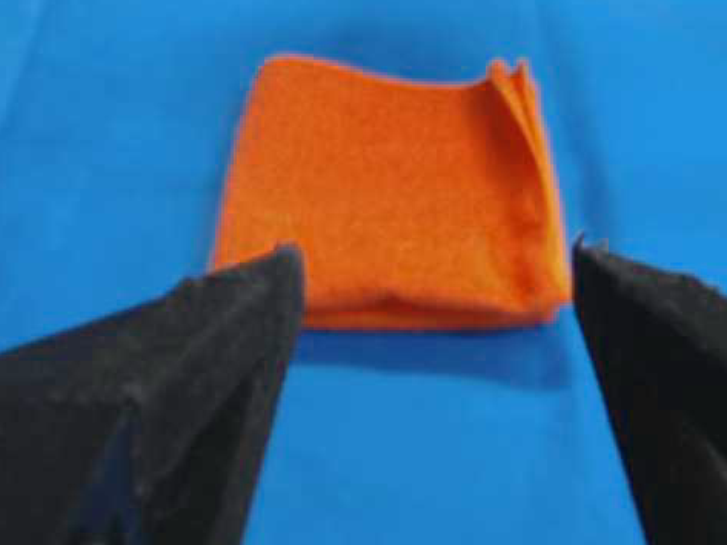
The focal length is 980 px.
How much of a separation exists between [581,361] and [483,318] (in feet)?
0.14

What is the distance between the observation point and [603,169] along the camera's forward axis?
1.513 ft

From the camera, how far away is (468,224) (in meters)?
0.42

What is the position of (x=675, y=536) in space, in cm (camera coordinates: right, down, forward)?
(4.0, 3.4, 12.5)

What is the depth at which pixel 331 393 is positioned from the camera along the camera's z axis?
0.39 metres

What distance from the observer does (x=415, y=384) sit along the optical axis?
1.272 feet

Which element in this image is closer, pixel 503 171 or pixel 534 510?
pixel 534 510

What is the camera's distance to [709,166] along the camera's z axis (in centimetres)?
46.3

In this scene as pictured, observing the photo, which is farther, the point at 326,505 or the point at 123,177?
the point at 123,177

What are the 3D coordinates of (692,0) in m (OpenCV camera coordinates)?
(0.188, -0.156, 0.548)

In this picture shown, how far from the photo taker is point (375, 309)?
0.40 m

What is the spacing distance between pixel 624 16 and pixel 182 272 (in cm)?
29.1

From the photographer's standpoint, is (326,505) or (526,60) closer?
(326,505)

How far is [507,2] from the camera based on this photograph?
1.793ft

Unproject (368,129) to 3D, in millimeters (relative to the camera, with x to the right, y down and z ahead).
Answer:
(2, -68, 465)

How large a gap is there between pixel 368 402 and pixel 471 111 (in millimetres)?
166

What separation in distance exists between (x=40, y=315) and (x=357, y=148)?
0.519 ft

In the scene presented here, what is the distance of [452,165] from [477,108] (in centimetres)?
4.1

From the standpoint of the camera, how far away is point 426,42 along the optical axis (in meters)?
0.52

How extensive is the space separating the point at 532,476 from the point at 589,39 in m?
0.27

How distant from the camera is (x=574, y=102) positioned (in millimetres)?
493
